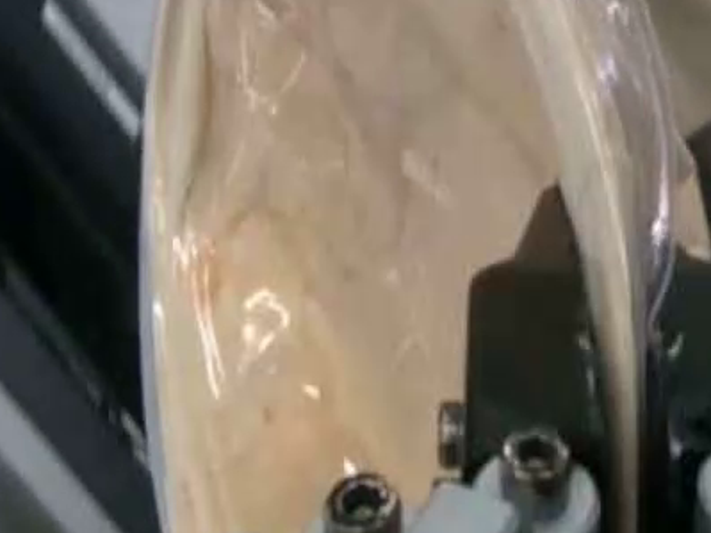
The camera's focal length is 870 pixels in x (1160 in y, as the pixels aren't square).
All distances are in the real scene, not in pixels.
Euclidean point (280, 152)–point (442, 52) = 2.1 inches
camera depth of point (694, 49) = 41.3 inches
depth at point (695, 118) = 42.4 inches
